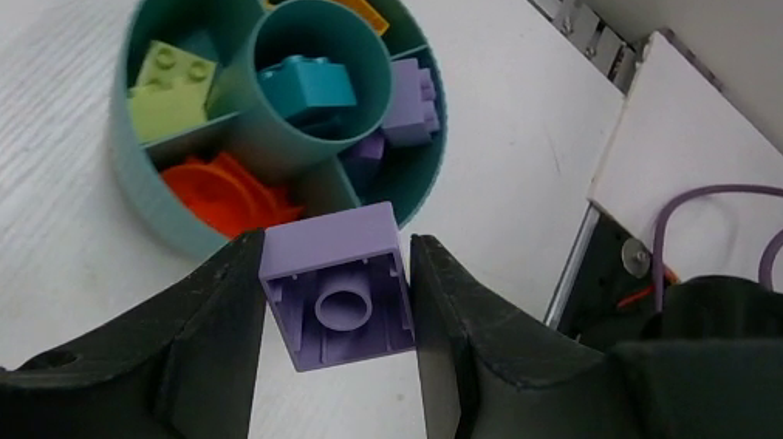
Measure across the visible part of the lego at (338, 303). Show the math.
True size ~ 3.6 cm
Edge pixels: (320, 217), (351, 361)
Apparent size = sqrt((351 - 320)**2 + (361 - 217)**2) = 147 px
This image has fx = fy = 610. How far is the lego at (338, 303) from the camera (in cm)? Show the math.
Depth = focal length * true size / apparent size = 610 * 3.6 / 147 = 14.9 cm
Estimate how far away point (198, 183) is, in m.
0.26
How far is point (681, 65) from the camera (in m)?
0.54
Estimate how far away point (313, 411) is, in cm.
33.0
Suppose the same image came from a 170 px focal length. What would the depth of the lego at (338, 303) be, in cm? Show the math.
Depth = focal length * true size / apparent size = 170 * 3.6 / 147 = 4.2 cm
